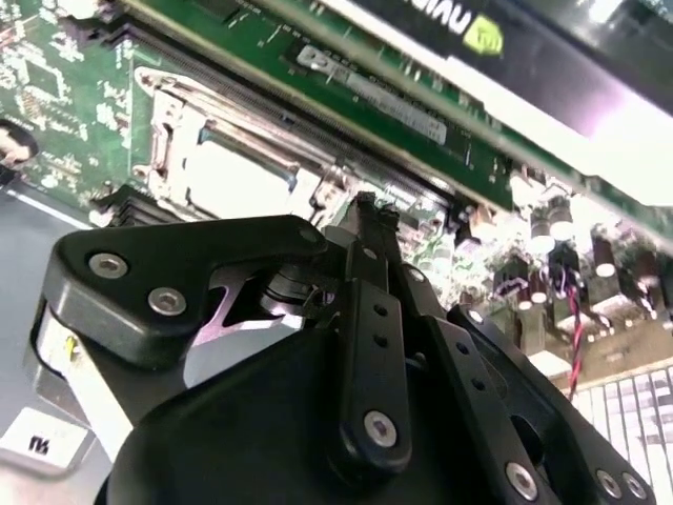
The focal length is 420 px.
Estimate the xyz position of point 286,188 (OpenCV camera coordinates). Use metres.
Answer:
(-0.020, -0.025, 0.172)

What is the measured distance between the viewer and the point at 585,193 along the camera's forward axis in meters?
0.063

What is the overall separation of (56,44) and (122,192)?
0.072m

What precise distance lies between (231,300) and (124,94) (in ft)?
0.384

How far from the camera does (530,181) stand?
13.0 centimetres

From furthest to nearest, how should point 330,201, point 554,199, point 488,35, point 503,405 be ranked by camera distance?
point 330,201, point 554,199, point 503,405, point 488,35

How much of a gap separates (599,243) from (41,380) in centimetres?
17.7

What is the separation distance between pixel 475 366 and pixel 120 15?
146 millimetres

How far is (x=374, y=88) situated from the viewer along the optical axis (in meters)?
0.120

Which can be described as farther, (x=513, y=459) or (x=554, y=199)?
(x=554, y=199)

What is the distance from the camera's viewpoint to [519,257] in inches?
6.88

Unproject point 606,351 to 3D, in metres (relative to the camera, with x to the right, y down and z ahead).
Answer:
(0.110, 0.041, 0.168)

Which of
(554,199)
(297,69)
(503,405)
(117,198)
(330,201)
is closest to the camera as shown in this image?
(503,405)

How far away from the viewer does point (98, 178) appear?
0.214 m

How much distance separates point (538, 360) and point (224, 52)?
0.169 meters

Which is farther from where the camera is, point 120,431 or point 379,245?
point 379,245

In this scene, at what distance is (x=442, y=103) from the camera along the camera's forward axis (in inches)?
2.31

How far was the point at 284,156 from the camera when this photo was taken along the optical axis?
163 millimetres

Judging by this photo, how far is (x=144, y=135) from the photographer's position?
0.181 m

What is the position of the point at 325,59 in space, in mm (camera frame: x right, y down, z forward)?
(-3, -54, 117)

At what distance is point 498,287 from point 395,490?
132 mm

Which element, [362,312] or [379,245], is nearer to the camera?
[362,312]

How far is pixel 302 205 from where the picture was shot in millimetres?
178
